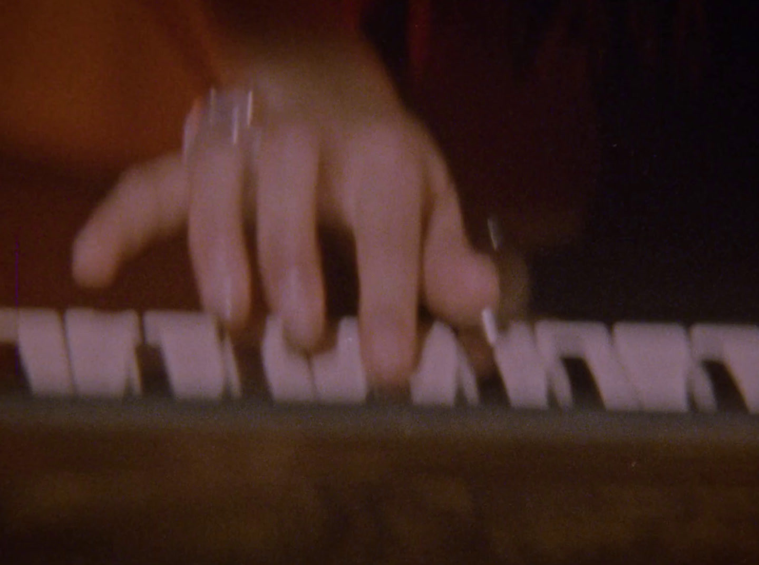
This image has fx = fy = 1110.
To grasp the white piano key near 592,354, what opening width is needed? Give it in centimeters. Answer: 2
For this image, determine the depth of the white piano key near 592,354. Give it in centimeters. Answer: 34
